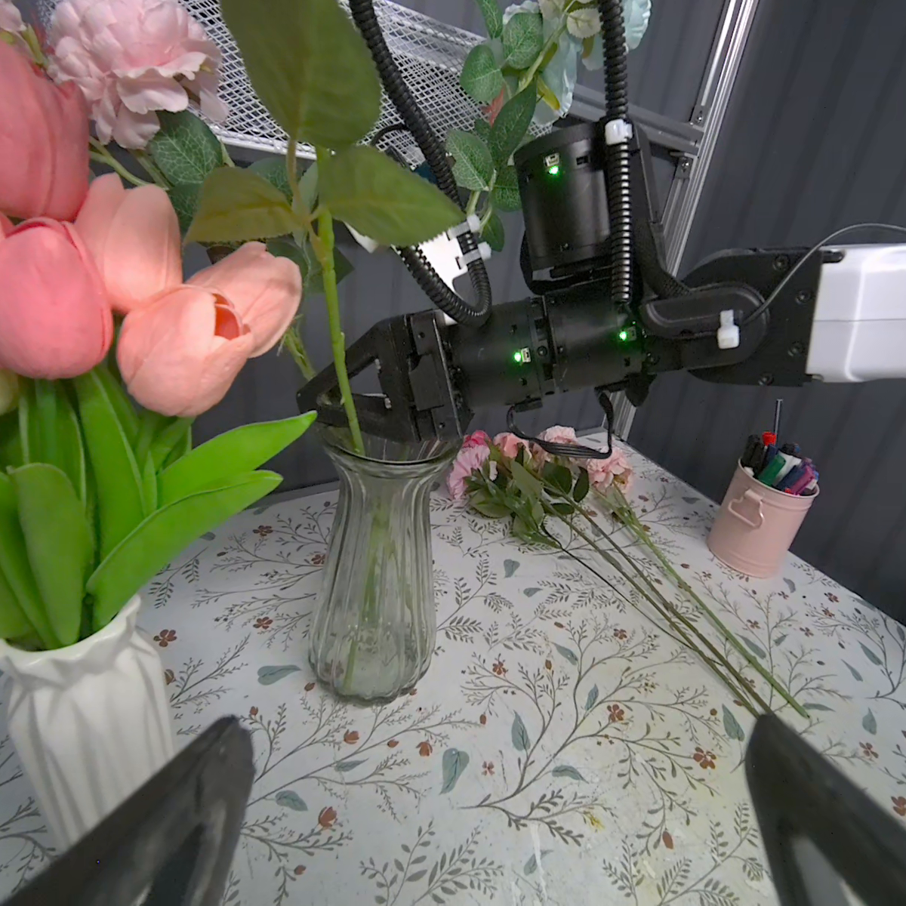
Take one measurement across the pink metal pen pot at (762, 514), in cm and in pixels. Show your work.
Real size ≈ 10.8 cm
Edges: (738, 570), (774, 489)
Apparent size = √((774 − 738)² + (570 − 489)²) = 89 px
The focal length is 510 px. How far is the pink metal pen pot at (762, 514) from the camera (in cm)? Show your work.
Distance from the camera = focal length × real size ÷ apparent size = 510 × 10.8 ÷ 89 = 61.9 cm
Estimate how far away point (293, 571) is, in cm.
50.8
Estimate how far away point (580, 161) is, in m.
0.25
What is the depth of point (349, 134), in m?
0.14
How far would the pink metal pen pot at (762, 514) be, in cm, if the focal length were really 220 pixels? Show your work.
Distance from the camera = focal length × real size ÷ apparent size = 220 × 10.8 ÷ 89 = 26.7 cm
